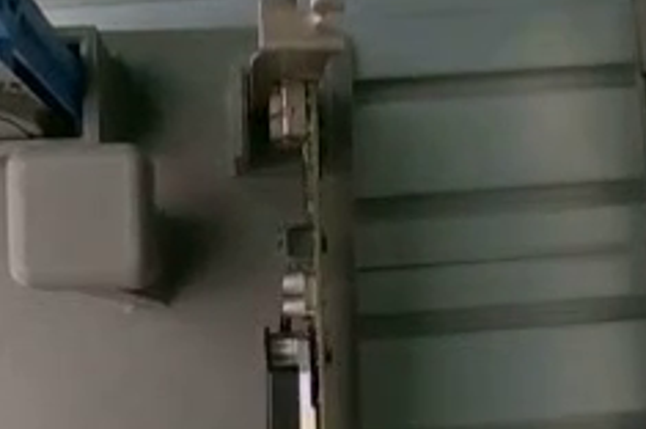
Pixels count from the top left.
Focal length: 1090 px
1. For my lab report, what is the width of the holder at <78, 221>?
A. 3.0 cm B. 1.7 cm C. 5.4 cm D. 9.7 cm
A.
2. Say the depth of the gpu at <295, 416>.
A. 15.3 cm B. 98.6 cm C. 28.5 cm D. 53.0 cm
C.
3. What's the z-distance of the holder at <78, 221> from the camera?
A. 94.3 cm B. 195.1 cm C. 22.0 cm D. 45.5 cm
C.
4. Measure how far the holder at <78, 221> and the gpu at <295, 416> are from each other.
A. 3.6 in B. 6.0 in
A.
